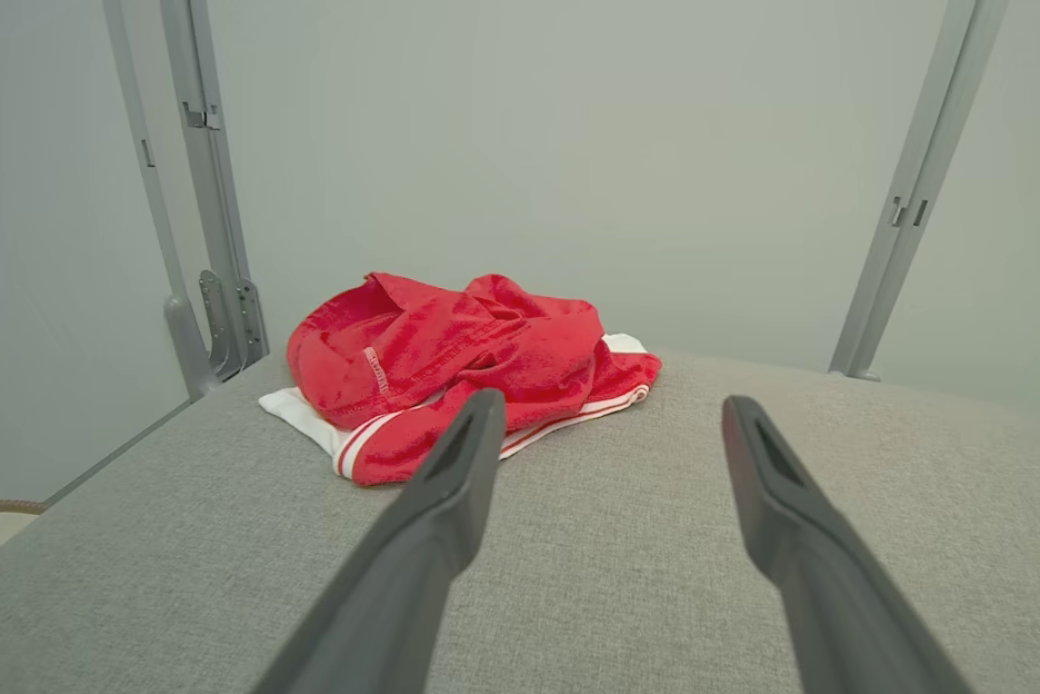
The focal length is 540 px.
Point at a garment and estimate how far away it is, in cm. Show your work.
Location: (405, 343)
Opposite edges: (261, 405), (601, 329)
Size in the image = √((601 - 261)² + (405 - 329)²) = 348 px
Physical size ≈ 24.1 cm
Depth = focal length × physical size / size in the image = 540 × 24.1 / 348 = 37.4 cm
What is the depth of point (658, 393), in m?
0.42
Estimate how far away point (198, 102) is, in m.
0.75
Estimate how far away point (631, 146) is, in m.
0.71
